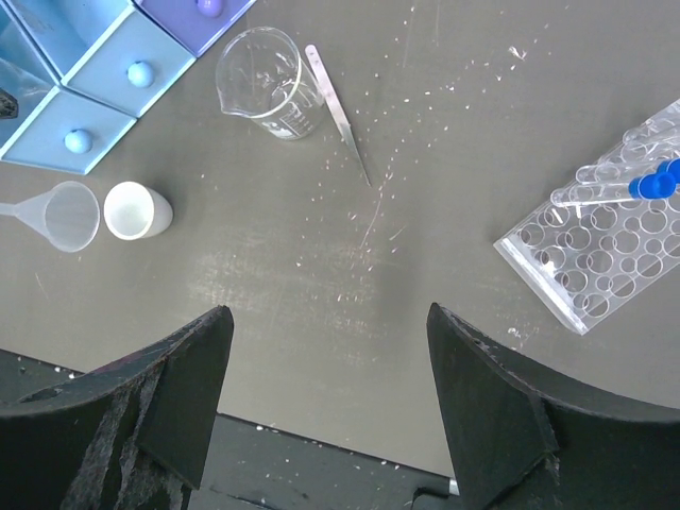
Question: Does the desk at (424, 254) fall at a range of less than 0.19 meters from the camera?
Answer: no

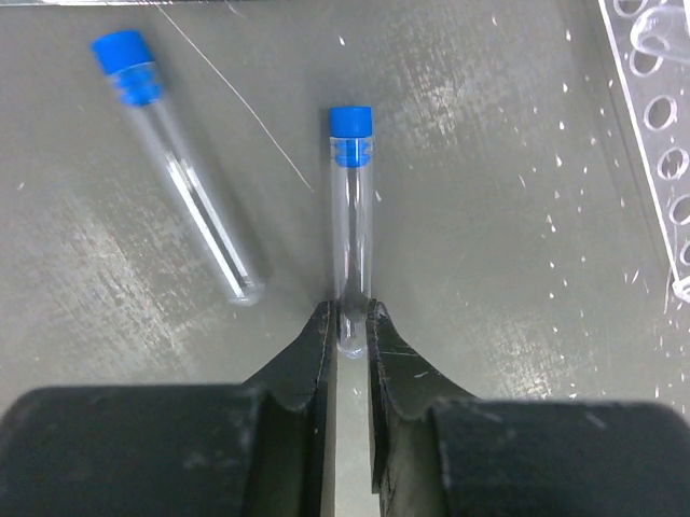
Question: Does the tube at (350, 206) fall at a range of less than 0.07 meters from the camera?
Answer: no

